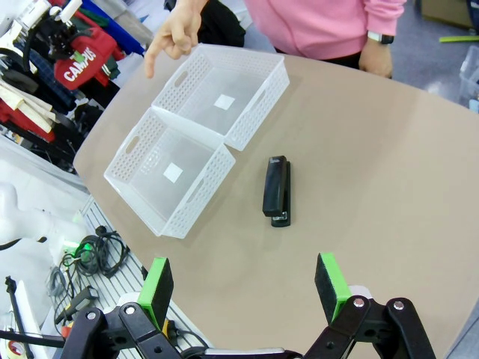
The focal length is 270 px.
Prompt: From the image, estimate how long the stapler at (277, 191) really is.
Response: Approximately 4.7 inches.

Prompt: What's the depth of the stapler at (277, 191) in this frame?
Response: I'd estimate 16.6 inches.

